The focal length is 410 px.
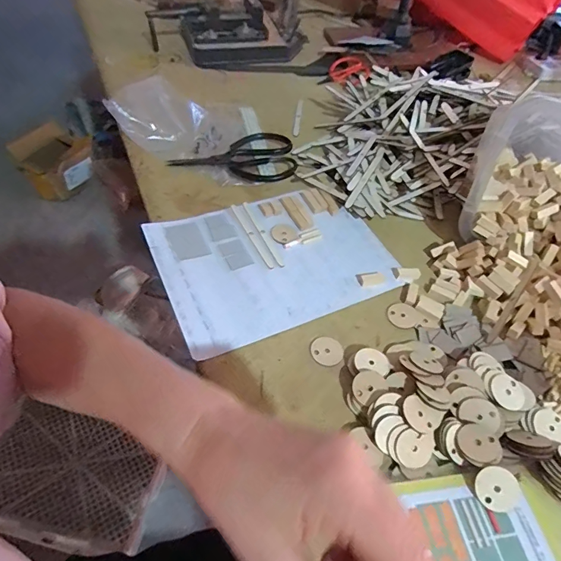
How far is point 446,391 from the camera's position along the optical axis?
1.267 feet

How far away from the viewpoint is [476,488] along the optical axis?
0.337 m

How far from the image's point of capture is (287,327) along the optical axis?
44.1 cm

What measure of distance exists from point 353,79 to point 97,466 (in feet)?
3.515

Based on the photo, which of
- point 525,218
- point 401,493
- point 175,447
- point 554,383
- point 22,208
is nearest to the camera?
point 175,447

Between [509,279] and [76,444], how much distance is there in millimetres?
1045

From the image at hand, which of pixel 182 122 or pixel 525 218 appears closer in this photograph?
pixel 525 218

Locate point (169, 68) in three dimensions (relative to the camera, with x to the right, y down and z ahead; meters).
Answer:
(-0.223, -0.425, 0.814)

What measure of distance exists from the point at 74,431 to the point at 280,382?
87.2 cm

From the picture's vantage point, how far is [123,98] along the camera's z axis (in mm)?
624

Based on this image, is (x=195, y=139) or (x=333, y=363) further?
(x=195, y=139)

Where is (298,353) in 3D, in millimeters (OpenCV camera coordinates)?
(18, 76, 423)

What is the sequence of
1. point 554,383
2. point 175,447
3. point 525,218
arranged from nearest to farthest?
point 175,447 → point 554,383 → point 525,218

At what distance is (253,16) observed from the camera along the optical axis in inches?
32.48

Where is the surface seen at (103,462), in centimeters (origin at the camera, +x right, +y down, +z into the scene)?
(-44.2, 45.3, 101.4)

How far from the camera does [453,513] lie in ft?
1.073

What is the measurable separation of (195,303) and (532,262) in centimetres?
39.2

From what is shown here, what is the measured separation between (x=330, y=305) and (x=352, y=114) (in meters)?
0.381

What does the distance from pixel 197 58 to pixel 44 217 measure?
0.940 meters

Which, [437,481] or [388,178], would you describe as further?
[388,178]

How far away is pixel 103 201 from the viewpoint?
155.2 centimetres

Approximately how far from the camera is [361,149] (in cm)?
60.6

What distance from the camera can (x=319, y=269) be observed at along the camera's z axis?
49.8 cm
